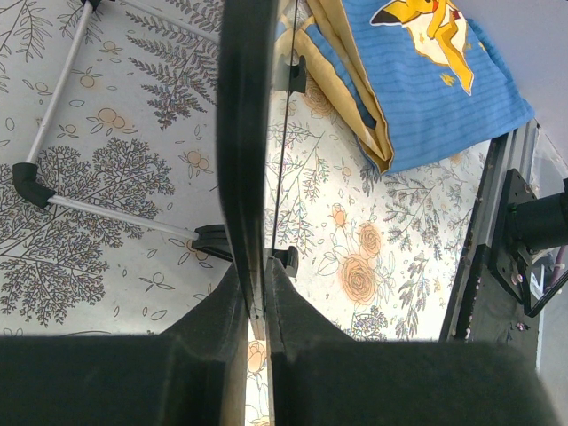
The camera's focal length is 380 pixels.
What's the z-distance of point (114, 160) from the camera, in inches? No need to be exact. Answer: The depth is 9 in.
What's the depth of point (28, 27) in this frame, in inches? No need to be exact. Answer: Estimated at 8 in.
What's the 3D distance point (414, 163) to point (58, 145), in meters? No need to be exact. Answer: I'd say 0.32 m.
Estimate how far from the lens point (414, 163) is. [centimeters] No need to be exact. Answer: Roughly 39 cm.
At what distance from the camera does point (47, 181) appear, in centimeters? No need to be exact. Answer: The camera is 20 cm from point (47, 181).
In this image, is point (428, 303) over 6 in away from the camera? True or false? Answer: True.
